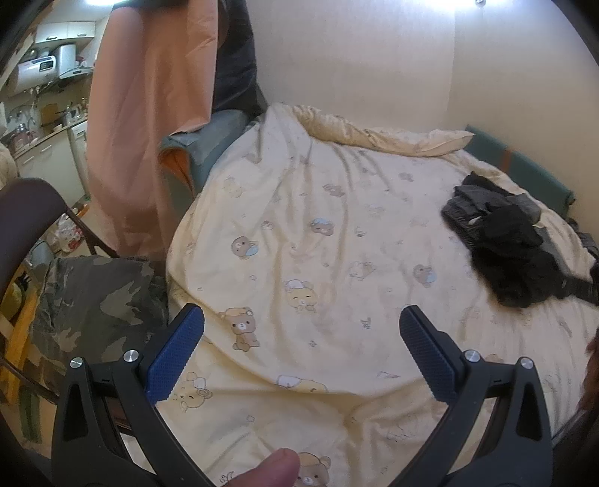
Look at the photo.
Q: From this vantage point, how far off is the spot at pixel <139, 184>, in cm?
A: Close to 53.2 cm.
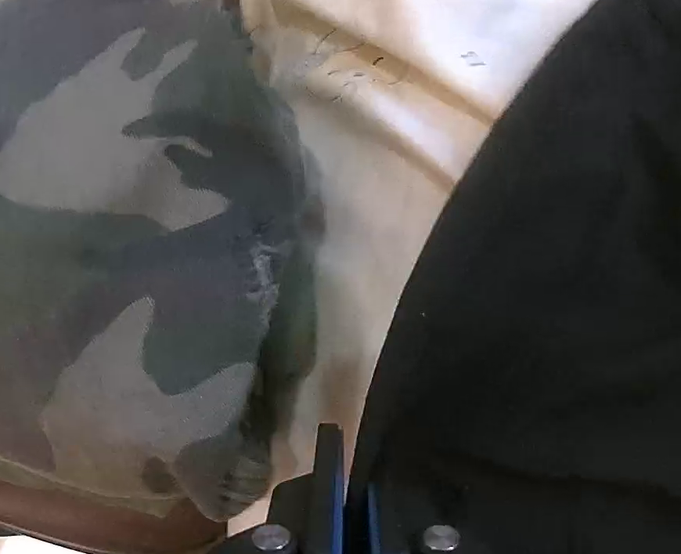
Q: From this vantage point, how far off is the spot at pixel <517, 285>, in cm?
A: Close to 14.5 cm.
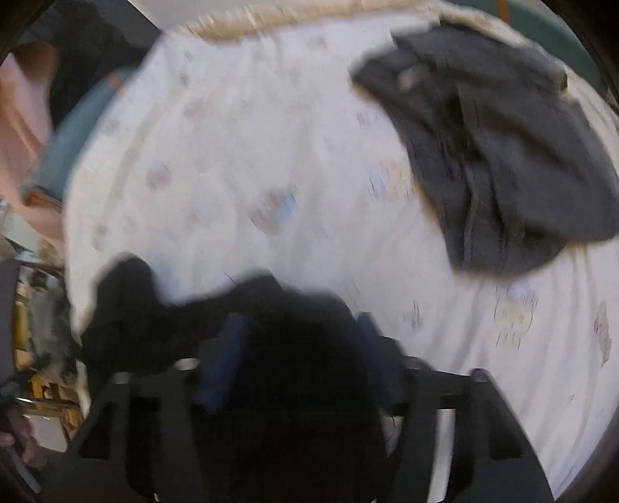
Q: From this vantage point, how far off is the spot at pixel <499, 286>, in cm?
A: Close to 15.0 cm.
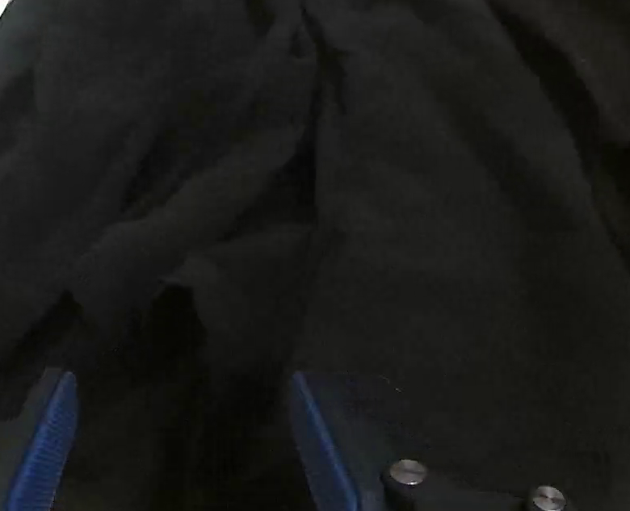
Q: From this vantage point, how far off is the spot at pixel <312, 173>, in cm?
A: Close to 18.5 cm.
